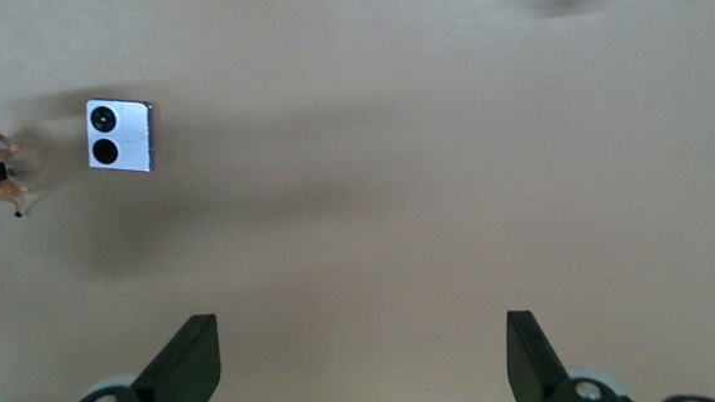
To grasp the phone, what opening width is needed? (Unit: centimeters)
Approx. 8.0 centimetres
Work out how far the phone located at column 119, row 134 is from the lion statue located at column 4, row 177. (Unit: centimeters)
Approx. 15.6 centimetres
how far away is the phone from the camera in this shot
(Unit: centimeters)
Approx. 58.2 centimetres
